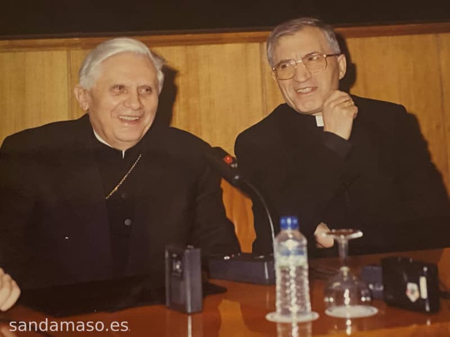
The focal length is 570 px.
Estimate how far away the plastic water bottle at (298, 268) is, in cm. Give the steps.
Opposite edges: (284, 216), (299, 321)
Real size across the view: about 20.0 cm
Apparent size = sqrt((299 - 284)^2 + (321 - 216)^2) = 106 px
Depth = focal length * real size / apparent size = 570 * 20.0 / 106 = 107.5 cm
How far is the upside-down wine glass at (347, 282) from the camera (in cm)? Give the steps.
Opposite edges: (343, 229), (350, 318)
Real size across the view: about 16.5 cm
Apparent size = sqrt((350 - 343)^2 + (318 - 229)^2) = 89 px
Depth = focal length * real size / apparent size = 570 * 16.5 / 89 = 105.7 cm
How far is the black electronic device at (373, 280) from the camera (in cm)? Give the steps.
Opposite edges: (371, 264), (374, 298)
Real size across the view: about 6.4 cm
Apparent size = sqrt((374 - 371)^2 + (298 - 264)^2) = 34 px
Depth = focal length * real size / apparent size = 570 * 6.4 / 34 = 107.3 cm
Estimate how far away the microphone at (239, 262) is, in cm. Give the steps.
Opposite edges: (225, 150), (226, 280)
Real size across the view: about 29.6 cm
Apparent size = sqrt((226 - 225)^2 + (280 - 150)^2) = 130 px
Depth = focal length * real size / apparent size = 570 * 29.6 / 130 = 129.8 cm
